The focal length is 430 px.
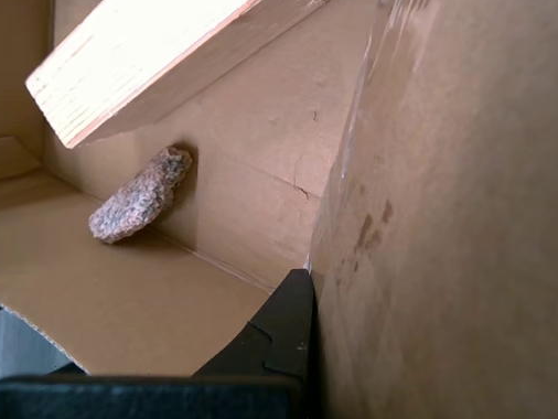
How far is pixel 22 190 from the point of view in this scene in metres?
0.28

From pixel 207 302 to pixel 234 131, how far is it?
10.2cm

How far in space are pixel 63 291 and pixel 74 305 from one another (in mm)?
12

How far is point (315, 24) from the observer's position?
0.21 m

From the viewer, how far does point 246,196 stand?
26.2 cm

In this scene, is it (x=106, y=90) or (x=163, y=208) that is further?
(x=163, y=208)

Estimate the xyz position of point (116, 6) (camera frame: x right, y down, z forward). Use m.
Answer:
(-0.066, -0.083, 0.174)

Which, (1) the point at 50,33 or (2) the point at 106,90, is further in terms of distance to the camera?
(1) the point at 50,33

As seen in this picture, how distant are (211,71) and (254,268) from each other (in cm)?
12.5

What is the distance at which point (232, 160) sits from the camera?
10.12 inches

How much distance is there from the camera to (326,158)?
0.772 ft

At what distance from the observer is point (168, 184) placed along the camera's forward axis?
258 mm

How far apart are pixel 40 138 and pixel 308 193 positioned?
19.5 cm

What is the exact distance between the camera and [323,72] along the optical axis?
0.22 m

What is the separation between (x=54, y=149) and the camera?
301mm

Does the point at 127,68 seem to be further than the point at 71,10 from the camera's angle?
No

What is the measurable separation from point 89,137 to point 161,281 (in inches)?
3.76

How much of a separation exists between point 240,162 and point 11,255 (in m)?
0.14

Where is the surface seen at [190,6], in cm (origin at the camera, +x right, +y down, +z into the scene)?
(-3.4, -7.8, 16.4)

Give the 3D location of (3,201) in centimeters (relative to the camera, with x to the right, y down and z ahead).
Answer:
(-17.4, -0.5, 26.9)

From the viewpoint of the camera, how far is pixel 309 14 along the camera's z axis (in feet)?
0.70
